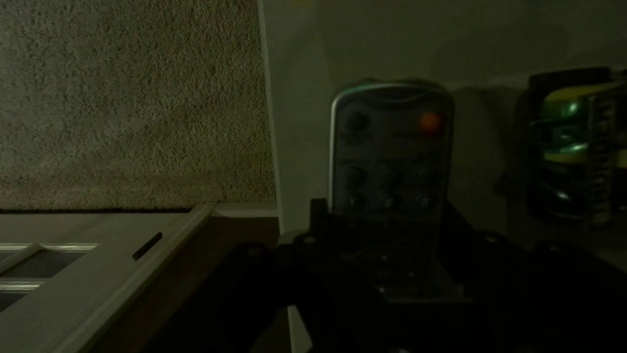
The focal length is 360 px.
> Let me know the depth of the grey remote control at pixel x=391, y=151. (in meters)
0.138 m.
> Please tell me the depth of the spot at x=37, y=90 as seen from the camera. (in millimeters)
925 mm.
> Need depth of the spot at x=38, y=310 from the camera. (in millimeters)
556 mm.
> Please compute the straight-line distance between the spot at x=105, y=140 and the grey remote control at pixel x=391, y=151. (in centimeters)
100.5 cm.
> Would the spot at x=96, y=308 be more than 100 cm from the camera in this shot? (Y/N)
N.
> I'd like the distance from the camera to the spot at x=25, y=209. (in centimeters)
101.9 cm.
